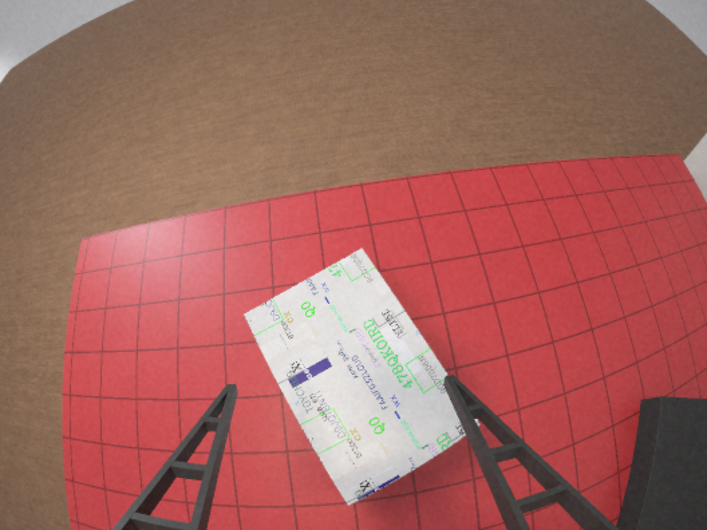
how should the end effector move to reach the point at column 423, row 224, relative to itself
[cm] right 9.4, then up 2.0, then forward 19.9
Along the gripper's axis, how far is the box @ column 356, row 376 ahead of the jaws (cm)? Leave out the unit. 9.1
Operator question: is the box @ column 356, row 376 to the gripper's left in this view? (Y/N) N.
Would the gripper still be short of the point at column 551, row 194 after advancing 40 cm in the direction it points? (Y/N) N.
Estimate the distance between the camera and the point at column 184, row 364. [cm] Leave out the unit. 28.7
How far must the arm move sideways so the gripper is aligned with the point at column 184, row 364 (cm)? left 13.3
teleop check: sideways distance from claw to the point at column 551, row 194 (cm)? right 24.6
